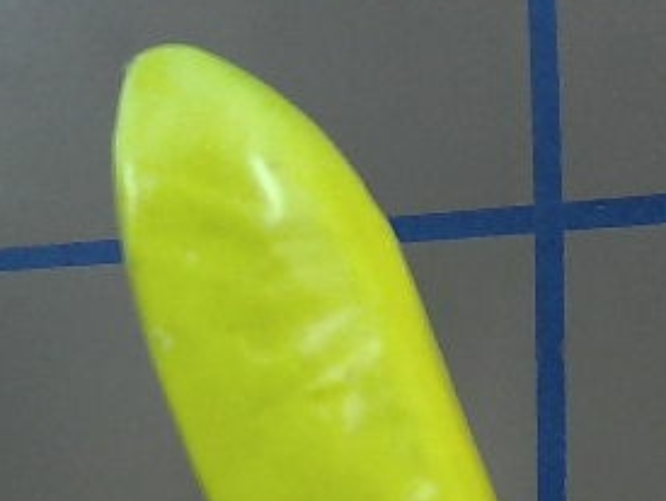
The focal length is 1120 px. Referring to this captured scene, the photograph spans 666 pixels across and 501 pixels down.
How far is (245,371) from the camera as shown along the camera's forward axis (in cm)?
14.1

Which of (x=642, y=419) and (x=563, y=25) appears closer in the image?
(x=642, y=419)

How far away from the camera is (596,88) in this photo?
15.47 inches

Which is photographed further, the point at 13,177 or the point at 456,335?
the point at 13,177

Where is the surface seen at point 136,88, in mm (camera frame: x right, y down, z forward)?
(-28, -23, 161)

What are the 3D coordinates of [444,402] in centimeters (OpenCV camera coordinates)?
(1.4, 1.9, 14.0)

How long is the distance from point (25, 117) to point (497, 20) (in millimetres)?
211

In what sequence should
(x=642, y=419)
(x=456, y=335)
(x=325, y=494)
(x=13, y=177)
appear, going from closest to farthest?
1. (x=325, y=494)
2. (x=642, y=419)
3. (x=456, y=335)
4. (x=13, y=177)

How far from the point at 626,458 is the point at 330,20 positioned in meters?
0.200

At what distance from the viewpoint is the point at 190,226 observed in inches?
5.79

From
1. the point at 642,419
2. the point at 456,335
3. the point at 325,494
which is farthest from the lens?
the point at 456,335

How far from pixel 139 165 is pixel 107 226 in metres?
0.320

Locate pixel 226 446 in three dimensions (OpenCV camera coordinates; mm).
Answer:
(-14, 25, 141)

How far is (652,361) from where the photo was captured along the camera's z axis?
1.210ft

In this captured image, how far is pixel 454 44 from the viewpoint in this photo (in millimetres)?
417

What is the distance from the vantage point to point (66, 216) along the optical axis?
0.476 meters

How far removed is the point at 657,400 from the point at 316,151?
0.819ft

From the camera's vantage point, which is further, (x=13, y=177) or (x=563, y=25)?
(x=13, y=177)

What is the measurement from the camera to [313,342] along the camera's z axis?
0.138 m

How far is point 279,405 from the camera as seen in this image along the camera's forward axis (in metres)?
0.138

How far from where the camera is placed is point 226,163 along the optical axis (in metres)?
0.147

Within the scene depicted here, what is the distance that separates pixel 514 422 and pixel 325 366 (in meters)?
0.259
